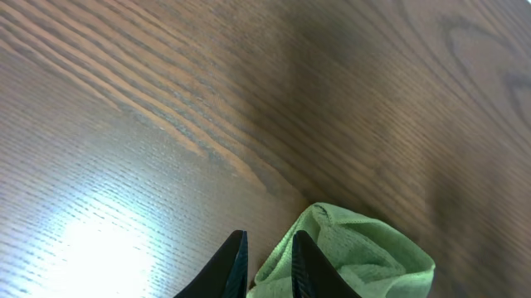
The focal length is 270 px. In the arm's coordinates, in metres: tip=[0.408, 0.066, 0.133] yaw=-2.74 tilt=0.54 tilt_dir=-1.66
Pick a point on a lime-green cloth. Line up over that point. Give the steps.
Lime-green cloth: at (384, 266)
Where the gripper would land: (220, 190)
Offset right in the picture ≈ 0.150 m
Offset up in the picture ≈ -0.072 m
Picture right, in the arm's axes = (cos(yaw), sin(yaw)) = (cos(-2.74), sin(-2.74)) = (-0.920, -0.391)
Picture up, in the arm's axes = (-sin(yaw), cos(yaw)) = (0.391, -0.920)
Move = offset right × picture right + offset up × picture up = 0.150 × (-0.920, -0.391) + (-0.072) × (0.391, -0.920) = (-0.166, 0.008) m
New position = tip + move = (0.408, 0.066) + (-0.166, 0.008) = (0.242, 0.074) m
Distance to move = √((-0.166)² + 0.008²) = 0.166 m
Lined up to begin with (within 0.02 m)? 0.166 ≥ 0.02, so no
